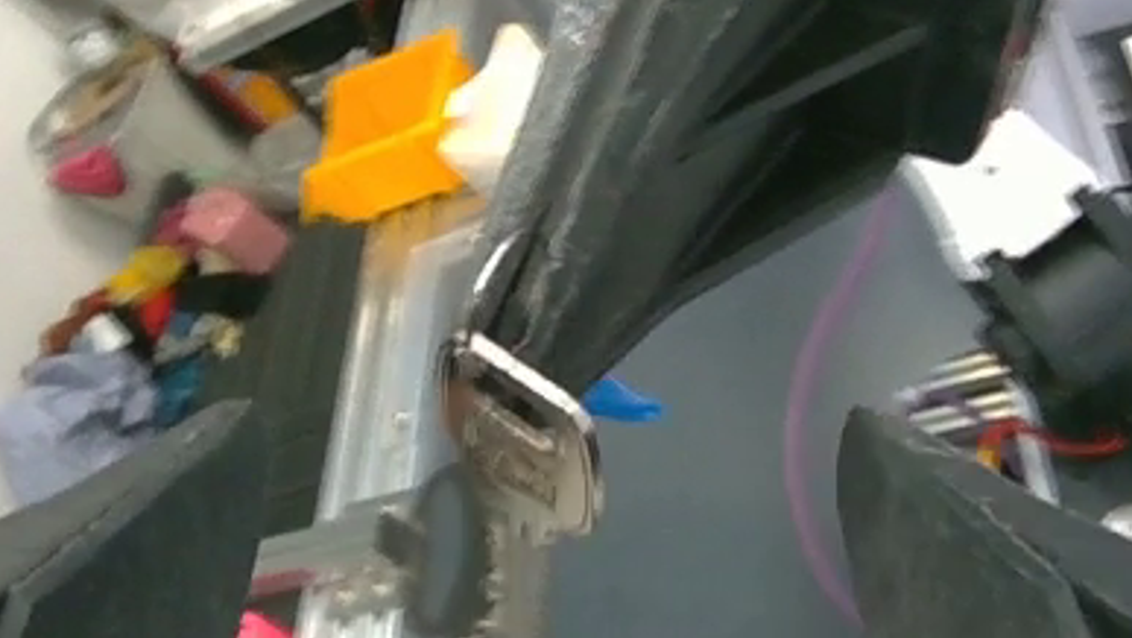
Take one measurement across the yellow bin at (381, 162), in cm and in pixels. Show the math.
Real span ≈ 14.5 cm
Edges: (379, 215), (392, 54)
Apparent span = √((392 − 379)² + (215 − 54)²) = 162 px
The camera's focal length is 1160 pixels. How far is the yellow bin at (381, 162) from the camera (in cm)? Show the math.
Distance from the camera = focal length × real span / apparent span = 1160 × 14.5 / 162 = 103.8 cm
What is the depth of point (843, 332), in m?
0.712
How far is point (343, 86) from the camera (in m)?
1.066
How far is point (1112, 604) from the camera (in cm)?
8.2
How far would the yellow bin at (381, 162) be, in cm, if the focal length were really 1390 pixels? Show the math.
Distance from the camera = focal length × real span / apparent span = 1390 × 14.5 / 162 = 124.4 cm
